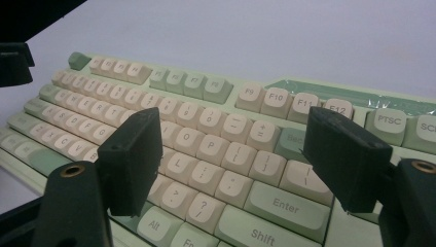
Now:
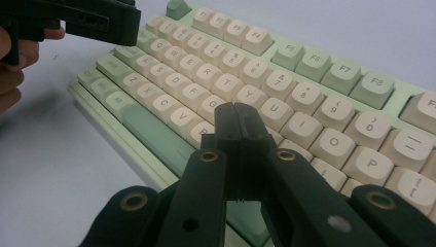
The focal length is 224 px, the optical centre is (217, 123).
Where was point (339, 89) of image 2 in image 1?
[196, 95]
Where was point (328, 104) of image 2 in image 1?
[182, 110]
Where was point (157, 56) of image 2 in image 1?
[61, 104]
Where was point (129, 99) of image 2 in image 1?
[37, 146]
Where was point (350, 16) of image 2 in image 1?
[225, 35]
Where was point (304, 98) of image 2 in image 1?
[167, 109]
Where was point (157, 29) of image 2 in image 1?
[60, 82]
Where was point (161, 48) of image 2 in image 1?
[64, 97]
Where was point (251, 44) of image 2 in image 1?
[133, 77]
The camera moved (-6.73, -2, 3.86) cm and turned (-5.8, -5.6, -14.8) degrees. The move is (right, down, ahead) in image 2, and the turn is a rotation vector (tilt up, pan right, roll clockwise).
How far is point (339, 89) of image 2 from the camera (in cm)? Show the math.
In image 1: (196, 95)
Lens distortion: small
Without the rotation = (196, 95) rotated by (5.8, 5.6, 14.8) degrees = (228, 70)
Parallax in x = 228 − 339 = -111 px
Pixels from centre = 228 − 217 = 11 px
Depth = (focal length × move right − pixels from centre × move ahead) ÷ parallax = (224 × (-6.73) − 11 × 3.86) ÷ (-111) = (-1507.52 − 42.46) ÷ (-111) = -1549.98 ÷ (-111) = 14.0 cm
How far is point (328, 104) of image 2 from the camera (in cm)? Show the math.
In image 1: (182, 110)
Lens distortion: small
Without the rotation = (182, 110) rotated by (5.8, 5.6, 14.8) degrees = (211, 82)
Parallax in x = 211 − 328 = -117 px
Pixels from centre = 211 − 217 = -6 px
Depth = (focal length × move right − pixels from centre × move ahead) ÷ parallax = (224 × (-6.73) − (-6) × 3.86) ÷ (-117) = (-1507.52 − (-23.16)) ÷ (-117) = -1484.36 ÷ (-117) = 12.7 cm
